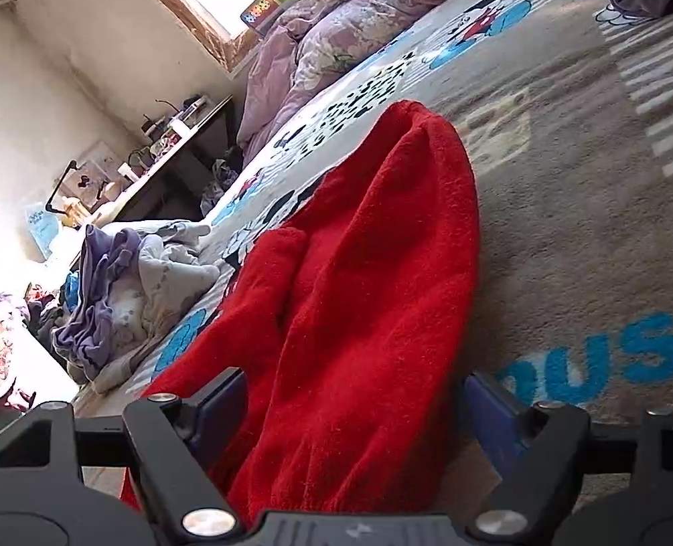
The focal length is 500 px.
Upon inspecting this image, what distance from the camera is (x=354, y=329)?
0.813 feet

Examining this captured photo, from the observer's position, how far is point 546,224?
0.811 ft

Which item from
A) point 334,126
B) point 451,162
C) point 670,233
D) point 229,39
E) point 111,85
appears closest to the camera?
point 670,233

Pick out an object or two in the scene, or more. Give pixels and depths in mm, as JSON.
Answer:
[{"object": "red sweater", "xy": [361, 290], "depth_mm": 257}]

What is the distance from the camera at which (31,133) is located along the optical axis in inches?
78.63

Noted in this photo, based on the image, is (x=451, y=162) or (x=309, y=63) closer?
(x=451, y=162)

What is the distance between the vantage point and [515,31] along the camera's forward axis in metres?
0.54

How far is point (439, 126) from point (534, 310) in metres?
0.14

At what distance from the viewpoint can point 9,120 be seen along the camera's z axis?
1920 mm

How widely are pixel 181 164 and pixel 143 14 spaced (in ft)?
2.61

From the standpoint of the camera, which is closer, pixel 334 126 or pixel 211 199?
pixel 334 126

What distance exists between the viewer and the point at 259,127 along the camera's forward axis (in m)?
1.80

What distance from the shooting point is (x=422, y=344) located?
190 mm

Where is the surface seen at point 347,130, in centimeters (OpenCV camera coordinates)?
(1.6, -22.7, 77.4)

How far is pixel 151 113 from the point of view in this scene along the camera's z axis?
228.5 cm

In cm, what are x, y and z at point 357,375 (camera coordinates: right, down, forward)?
(0.8, 4.3, 20.5)

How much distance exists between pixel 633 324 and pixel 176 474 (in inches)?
6.47

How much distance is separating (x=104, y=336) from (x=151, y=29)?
73.20 inches
